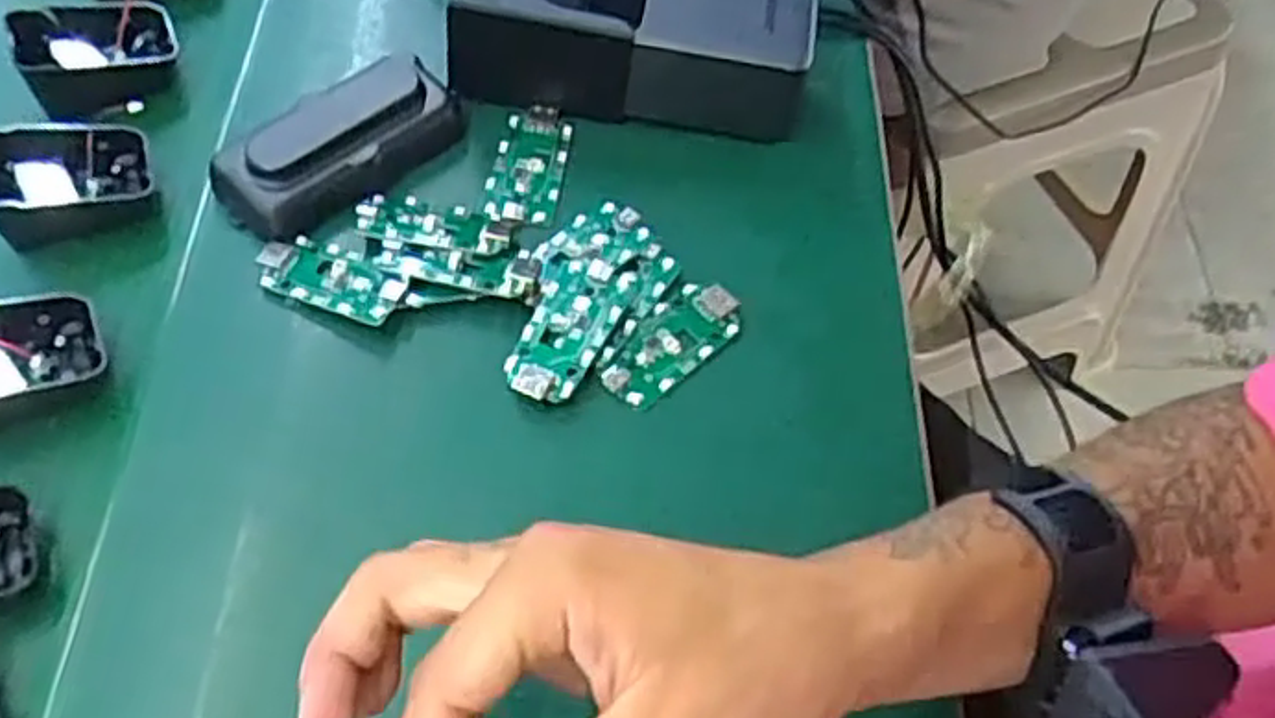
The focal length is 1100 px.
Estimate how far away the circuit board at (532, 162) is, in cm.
48.3
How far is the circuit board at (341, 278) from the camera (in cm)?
44.2
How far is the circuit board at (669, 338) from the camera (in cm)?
43.4
